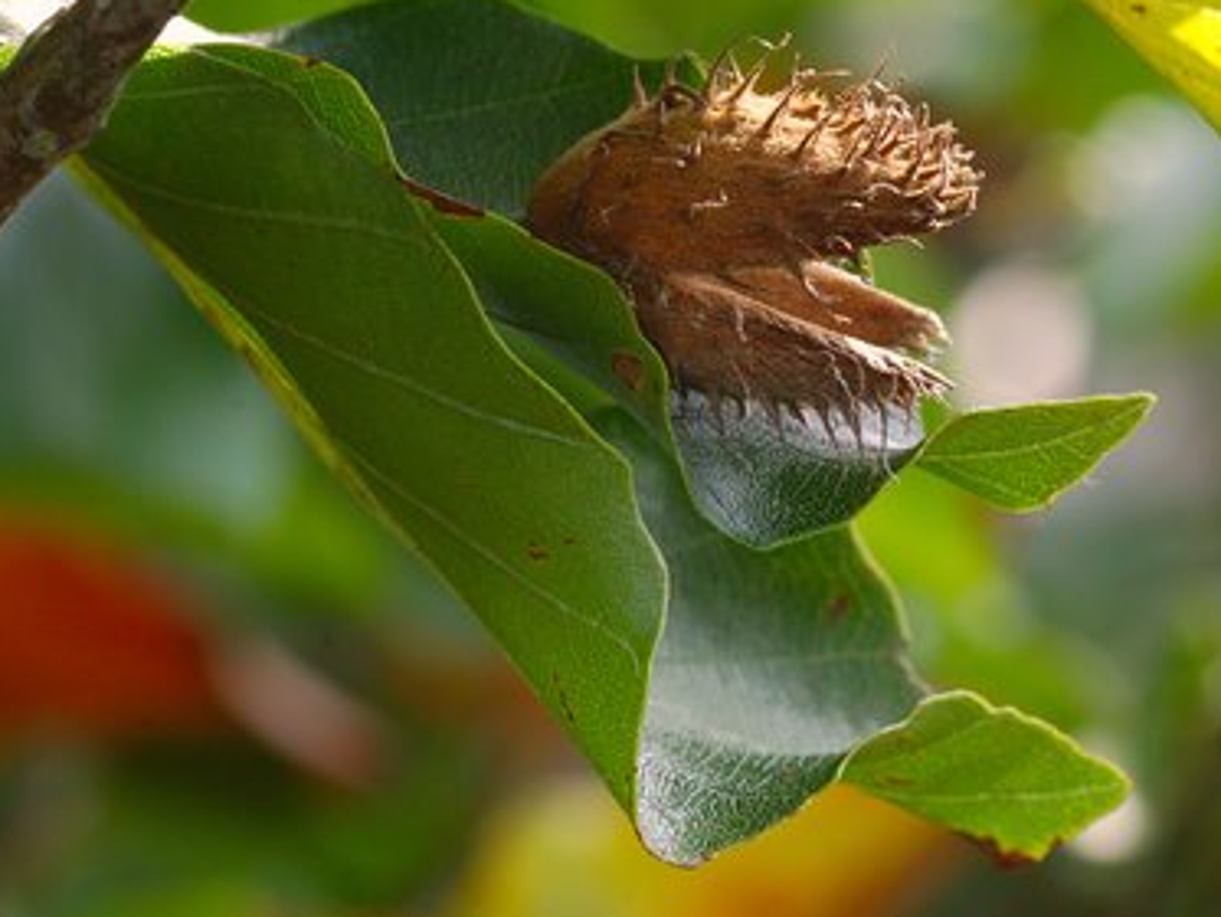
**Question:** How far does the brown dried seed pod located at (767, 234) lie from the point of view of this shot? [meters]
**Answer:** Somewhere near 0.232 m.

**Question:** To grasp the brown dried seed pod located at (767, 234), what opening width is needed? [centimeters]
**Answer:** Approximately 1.6 cm.

